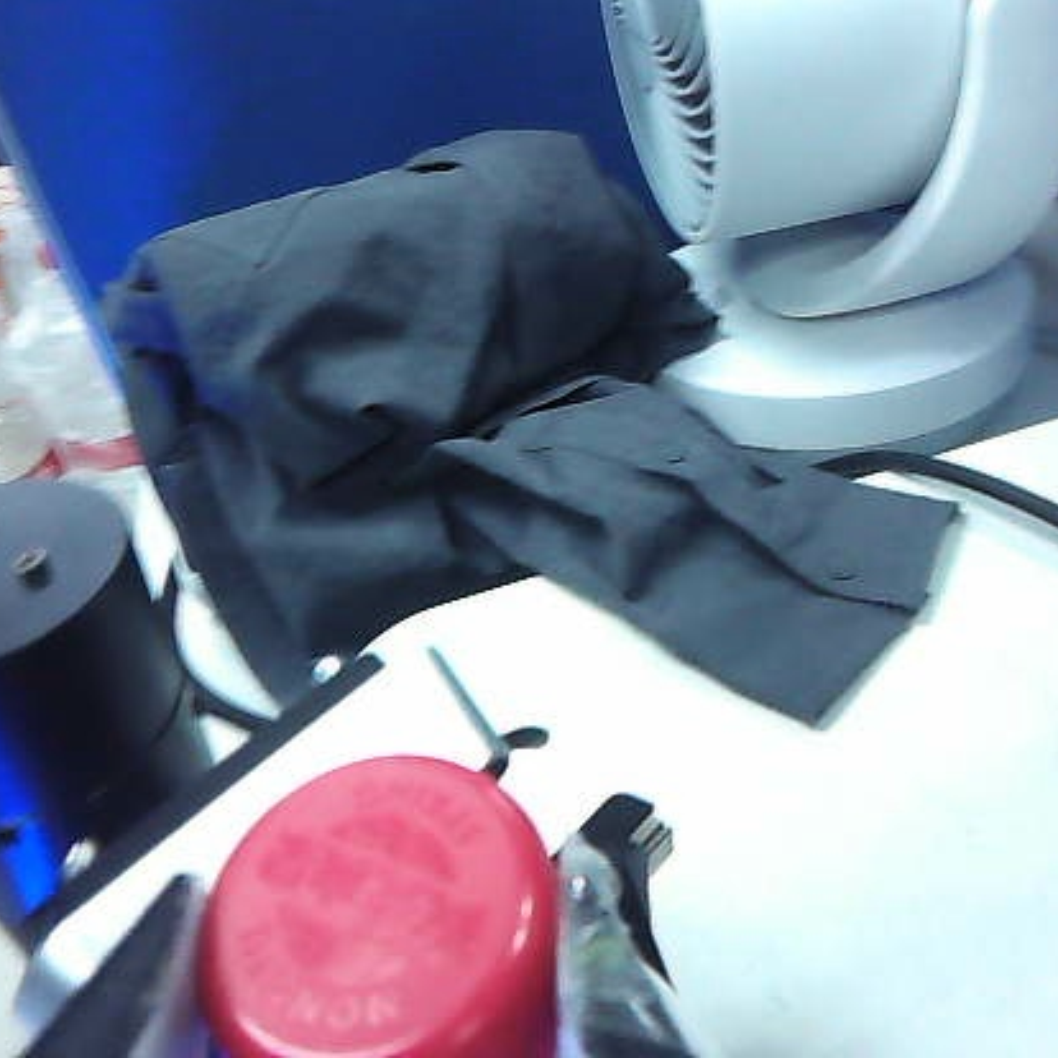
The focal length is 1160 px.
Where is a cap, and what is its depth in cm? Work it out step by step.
Pixel: (382, 905)
Endpoints: (205, 907), (560, 907)
Span in pixels = 560 − 205 = 355 px
Real span ≈ 2.8 cm
Depth = focal length × real span / span in pixels = 1160 × 2.8 / 355 = 9.1 cm
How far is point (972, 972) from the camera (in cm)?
31.0
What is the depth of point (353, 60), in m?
0.61
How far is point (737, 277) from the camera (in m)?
0.60
